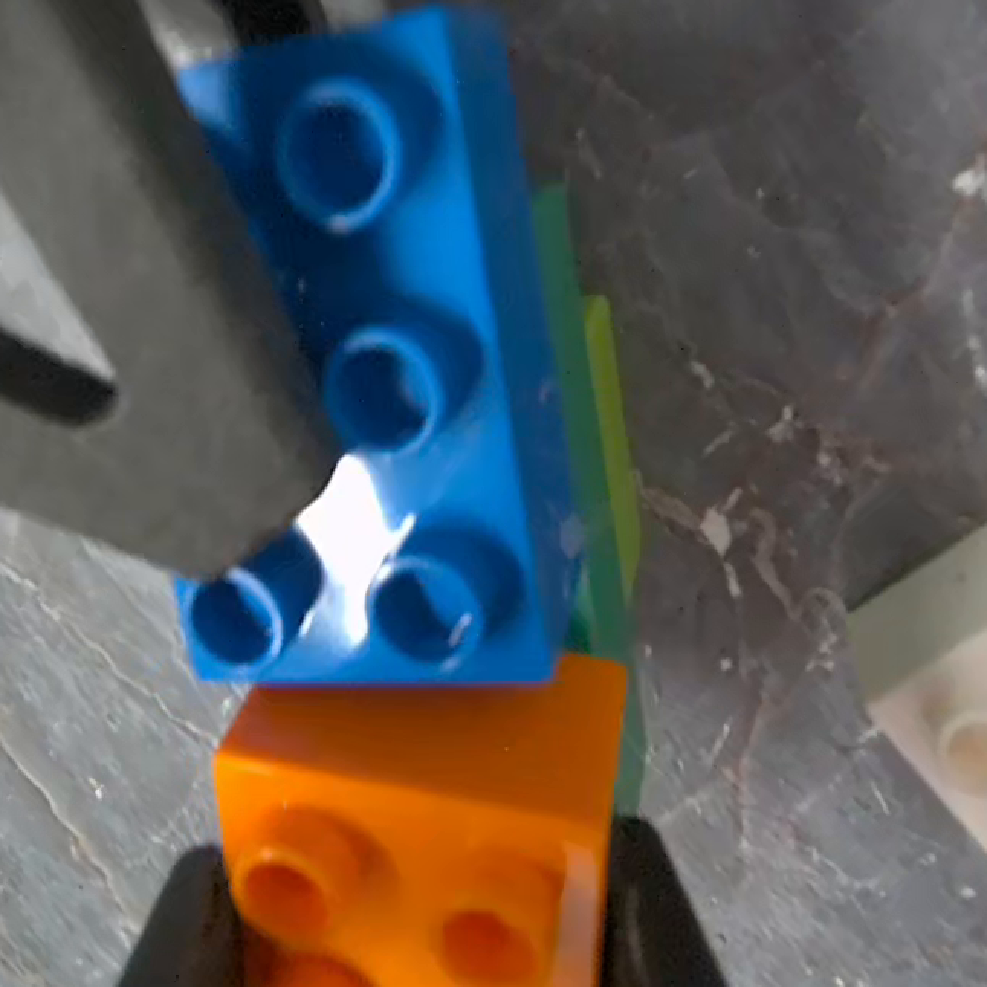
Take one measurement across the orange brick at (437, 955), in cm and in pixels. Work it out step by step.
Physical span: about 2.8 cm
Endpoints: (256, 942), (597, 968)
Span in the image = sqrt((597 - 256)^2 + (968 - 942)^2) = 342 px
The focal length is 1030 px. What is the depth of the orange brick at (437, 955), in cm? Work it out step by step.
Distance = focal length * physical span / span in the image = 1030 * 2.8 / 342 = 8.4 cm
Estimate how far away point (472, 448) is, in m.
0.07
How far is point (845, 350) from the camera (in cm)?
11.8
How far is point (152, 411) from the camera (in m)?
0.07
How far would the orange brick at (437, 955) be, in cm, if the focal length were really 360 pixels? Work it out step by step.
Distance = focal length * physical span / span in the image = 360 * 2.8 / 342 = 2.9 cm
